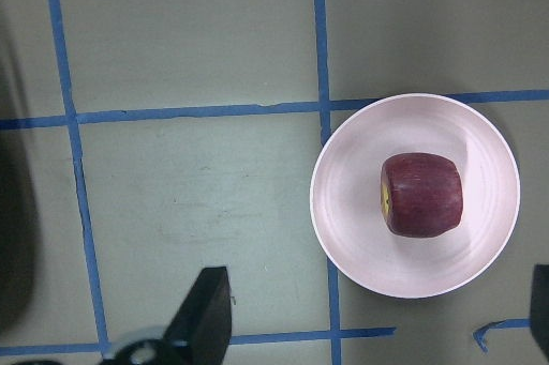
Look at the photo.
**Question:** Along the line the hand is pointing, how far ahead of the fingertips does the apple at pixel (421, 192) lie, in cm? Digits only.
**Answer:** 25.1

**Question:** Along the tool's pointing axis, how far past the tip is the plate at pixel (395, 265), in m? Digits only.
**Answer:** 0.318

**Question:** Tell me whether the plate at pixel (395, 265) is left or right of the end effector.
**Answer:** right

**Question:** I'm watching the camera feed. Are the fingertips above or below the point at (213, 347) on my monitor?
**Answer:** above

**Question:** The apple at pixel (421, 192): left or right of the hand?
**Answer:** right

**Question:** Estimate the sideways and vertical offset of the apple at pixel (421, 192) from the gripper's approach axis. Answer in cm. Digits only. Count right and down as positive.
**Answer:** 4.7, 4.2

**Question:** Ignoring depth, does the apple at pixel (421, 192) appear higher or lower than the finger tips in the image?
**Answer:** higher

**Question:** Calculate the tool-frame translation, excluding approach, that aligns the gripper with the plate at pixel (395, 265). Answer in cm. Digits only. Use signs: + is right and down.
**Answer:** 3.3, 13.7

